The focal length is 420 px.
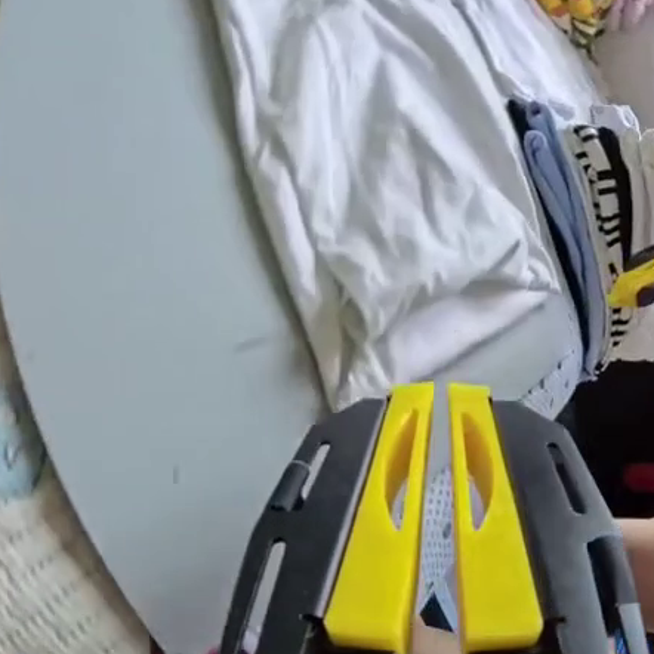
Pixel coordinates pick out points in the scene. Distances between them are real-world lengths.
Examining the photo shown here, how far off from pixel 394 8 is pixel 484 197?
0.899 ft

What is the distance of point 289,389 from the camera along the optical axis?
228mm

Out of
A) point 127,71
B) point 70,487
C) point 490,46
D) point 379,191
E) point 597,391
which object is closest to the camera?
point 70,487

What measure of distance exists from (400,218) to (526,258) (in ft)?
0.56

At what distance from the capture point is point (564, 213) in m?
0.54

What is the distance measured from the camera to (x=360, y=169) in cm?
28.2

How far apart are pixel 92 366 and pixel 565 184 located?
624 millimetres

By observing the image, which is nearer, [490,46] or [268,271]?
[268,271]

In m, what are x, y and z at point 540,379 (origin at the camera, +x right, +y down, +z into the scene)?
(0.220, 0.052, 0.387)

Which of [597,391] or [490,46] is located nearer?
[490,46]

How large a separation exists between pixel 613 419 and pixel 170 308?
1633 millimetres

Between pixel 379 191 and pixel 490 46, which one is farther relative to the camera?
pixel 490 46

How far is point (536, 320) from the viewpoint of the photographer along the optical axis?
40.1 cm

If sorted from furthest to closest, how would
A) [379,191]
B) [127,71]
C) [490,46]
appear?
[490,46], [379,191], [127,71]

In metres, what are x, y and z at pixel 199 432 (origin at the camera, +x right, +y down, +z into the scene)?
(-0.063, 0.049, 0.195)

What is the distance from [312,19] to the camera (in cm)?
30.3

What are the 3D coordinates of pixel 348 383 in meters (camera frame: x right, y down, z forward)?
(0.012, 0.033, 0.240)

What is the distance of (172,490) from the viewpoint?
0.18 meters

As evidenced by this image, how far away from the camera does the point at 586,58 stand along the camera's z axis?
4.485 ft

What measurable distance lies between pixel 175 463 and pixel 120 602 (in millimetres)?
71

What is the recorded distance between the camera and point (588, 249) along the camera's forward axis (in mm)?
529

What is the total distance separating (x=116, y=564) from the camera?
155mm

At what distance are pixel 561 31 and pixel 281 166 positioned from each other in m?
1.66
